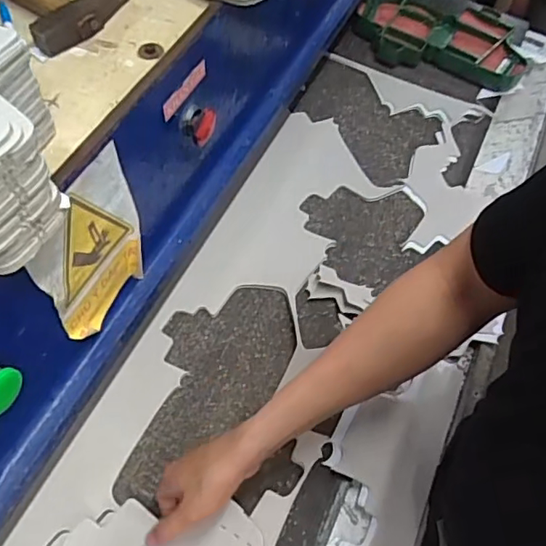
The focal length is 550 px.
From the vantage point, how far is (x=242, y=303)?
732 mm

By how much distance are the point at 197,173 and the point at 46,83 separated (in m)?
0.199

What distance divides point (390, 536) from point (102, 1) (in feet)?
2.045

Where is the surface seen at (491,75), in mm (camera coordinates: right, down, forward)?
(384, -347, 975)

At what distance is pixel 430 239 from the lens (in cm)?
79.2

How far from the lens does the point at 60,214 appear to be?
0.414m

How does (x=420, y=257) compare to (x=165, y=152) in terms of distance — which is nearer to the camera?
(x=165, y=152)

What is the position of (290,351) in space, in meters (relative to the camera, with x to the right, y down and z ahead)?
(0.022, 0.099, 0.699)

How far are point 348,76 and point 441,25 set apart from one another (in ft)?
0.714

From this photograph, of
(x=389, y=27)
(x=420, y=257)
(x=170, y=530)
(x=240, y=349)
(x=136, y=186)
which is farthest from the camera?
(x=389, y=27)

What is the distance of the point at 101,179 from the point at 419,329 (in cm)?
29.9

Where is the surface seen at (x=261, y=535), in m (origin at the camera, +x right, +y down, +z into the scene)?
(-0.011, 0.264, 0.545)

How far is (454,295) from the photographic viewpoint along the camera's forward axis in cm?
45.5

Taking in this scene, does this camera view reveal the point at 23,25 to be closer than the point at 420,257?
Yes

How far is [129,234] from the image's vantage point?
22.20 inches

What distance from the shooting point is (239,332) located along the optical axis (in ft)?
2.325

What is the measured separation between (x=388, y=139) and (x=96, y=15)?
505 mm

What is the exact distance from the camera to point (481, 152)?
937 millimetres

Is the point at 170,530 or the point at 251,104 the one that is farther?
the point at 251,104

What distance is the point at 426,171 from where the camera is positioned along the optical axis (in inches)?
33.98

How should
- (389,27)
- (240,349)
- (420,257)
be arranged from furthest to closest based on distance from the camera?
(389,27)
(420,257)
(240,349)

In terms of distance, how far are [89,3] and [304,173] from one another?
1.264 ft

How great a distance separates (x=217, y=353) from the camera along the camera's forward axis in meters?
0.695
